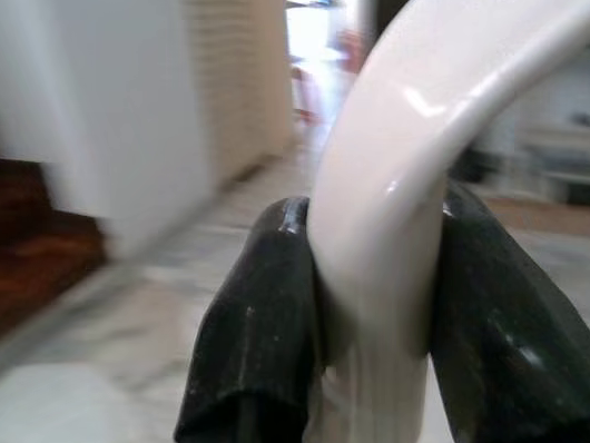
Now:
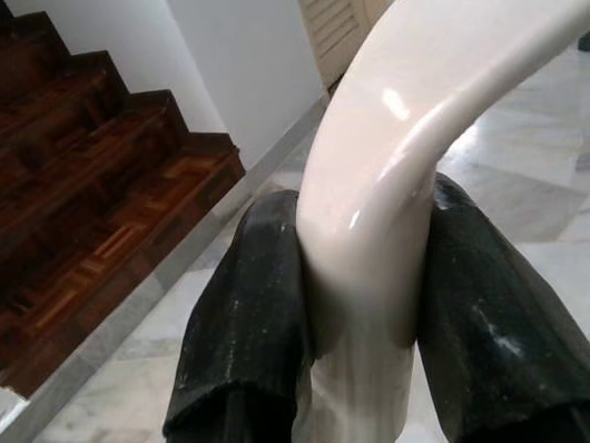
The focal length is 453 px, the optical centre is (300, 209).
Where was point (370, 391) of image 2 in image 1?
on the gripper
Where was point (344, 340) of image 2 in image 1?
on the gripper
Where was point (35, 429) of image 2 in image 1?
out of view
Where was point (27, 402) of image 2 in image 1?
out of view
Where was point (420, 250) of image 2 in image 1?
on the gripper
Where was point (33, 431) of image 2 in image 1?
out of view
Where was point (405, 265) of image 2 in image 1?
on the gripper
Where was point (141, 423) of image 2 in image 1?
out of view
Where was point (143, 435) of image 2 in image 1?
out of view
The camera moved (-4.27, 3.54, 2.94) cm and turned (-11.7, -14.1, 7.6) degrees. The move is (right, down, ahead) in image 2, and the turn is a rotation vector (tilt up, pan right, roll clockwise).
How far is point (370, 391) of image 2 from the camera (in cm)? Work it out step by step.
Match in image 1: it moves with the camera, so can't triangulate
Depth by eye ≈ 8.7 cm
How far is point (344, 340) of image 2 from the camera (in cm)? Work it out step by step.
Match in image 1: it moves with the camera, so can't triangulate
Depth by eye ≈ 7.5 cm
